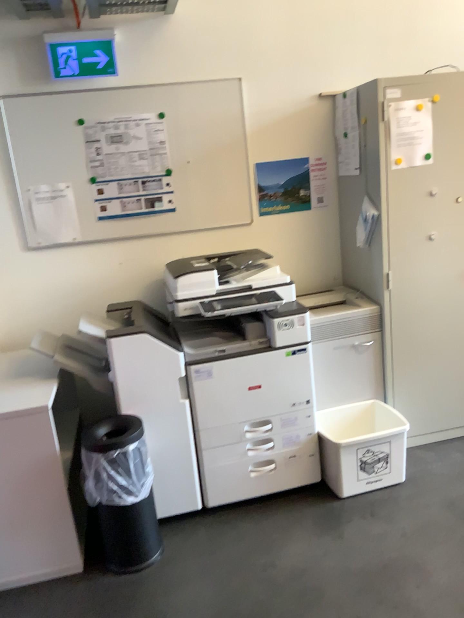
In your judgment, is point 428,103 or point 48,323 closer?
point 428,103

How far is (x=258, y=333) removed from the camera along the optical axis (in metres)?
2.35

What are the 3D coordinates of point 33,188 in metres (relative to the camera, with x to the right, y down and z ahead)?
(-0.99, -0.57, 2.57)

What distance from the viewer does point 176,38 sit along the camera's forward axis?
8.44 ft

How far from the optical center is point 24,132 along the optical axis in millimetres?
2510

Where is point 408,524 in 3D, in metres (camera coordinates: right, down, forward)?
(0.77, 0.96, 2.23)

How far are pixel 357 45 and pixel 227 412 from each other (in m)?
2.06

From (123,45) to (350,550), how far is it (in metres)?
2.54

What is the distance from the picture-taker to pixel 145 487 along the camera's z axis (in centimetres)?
218

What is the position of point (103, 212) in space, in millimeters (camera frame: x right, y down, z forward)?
(-662, -469, 2676)

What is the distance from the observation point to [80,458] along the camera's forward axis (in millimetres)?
2084

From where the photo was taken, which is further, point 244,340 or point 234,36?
point 234,36

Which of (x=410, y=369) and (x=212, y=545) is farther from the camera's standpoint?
(x=410, y=369)

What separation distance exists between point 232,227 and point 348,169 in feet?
2.26

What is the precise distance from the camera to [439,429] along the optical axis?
2.84 metres

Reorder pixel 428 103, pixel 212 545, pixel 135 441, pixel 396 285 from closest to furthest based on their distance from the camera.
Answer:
pixel 135 441 < pixel 212 545 < pixel 428 103 < pixel 396 285

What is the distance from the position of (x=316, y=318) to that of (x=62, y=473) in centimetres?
138

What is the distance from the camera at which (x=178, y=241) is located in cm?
281

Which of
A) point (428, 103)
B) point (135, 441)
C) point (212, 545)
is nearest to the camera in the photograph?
point (135, 441)

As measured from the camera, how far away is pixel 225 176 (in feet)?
9.10

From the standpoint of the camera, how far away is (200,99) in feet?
8.71

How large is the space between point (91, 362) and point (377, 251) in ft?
4.83

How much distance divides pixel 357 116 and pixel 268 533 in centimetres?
201
